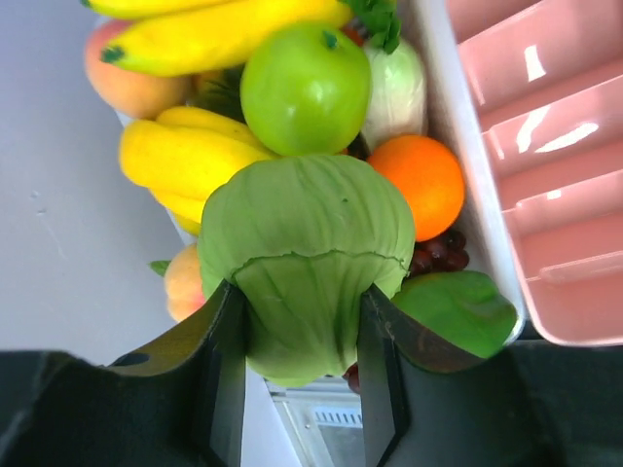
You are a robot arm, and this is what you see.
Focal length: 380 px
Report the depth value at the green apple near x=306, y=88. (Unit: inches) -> Looks like 8.2 inches.
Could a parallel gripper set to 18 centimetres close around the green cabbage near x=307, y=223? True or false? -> true
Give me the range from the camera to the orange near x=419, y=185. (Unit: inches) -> Roughly 9.7 inches from the viewpoint.
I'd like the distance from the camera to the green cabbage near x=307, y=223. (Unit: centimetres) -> 12.4 centimetres or so.
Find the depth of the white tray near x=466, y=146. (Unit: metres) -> Approximately 0.240 metres.
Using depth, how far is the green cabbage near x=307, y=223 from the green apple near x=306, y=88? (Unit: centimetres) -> About 11.3 centimetres.
